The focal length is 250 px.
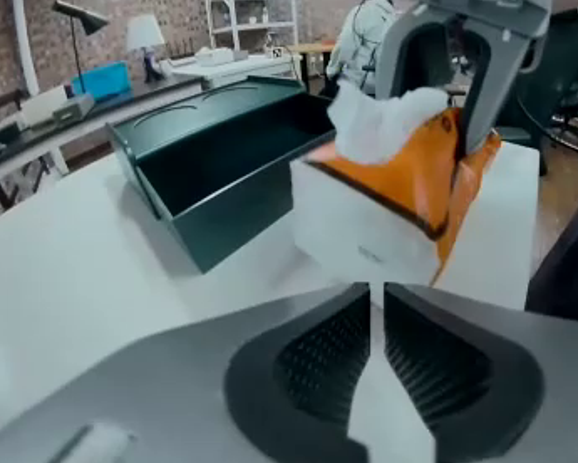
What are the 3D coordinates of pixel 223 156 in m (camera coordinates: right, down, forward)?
(-0.081, -0.085, 0.304)

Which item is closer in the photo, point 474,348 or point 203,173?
point 474,348

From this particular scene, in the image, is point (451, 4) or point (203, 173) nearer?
point (451, 4)

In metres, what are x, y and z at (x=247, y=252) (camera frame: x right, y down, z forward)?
(-0.035, 0.018, 0.224)

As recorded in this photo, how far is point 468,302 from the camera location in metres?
0.077

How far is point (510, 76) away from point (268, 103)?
0.284 metres

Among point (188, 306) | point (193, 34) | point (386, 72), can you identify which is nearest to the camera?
point (386, 72)

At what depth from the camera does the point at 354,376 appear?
0.109 m

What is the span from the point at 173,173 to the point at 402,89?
0.798 feet

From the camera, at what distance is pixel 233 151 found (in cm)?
30.9

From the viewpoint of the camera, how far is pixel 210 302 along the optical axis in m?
0.194

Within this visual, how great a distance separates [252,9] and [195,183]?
3654mm

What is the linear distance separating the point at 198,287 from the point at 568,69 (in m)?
0.978

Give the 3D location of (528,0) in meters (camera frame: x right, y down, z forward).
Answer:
(0.157, -0.155, 0.072)

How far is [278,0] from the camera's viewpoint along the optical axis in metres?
2.664

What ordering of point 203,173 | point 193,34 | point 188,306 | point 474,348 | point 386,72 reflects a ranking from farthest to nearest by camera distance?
point 193,34 → point 203,173 → point 188,306 → point 386,72 → point 474,348

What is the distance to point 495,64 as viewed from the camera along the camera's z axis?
0.330 ft

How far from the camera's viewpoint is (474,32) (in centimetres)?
10.5

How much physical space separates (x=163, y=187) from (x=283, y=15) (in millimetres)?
3867

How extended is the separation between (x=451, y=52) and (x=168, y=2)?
3.669 metres

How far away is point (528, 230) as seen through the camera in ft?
0.510

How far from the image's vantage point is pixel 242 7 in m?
2.564

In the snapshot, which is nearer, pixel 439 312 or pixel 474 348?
pixel 474 348
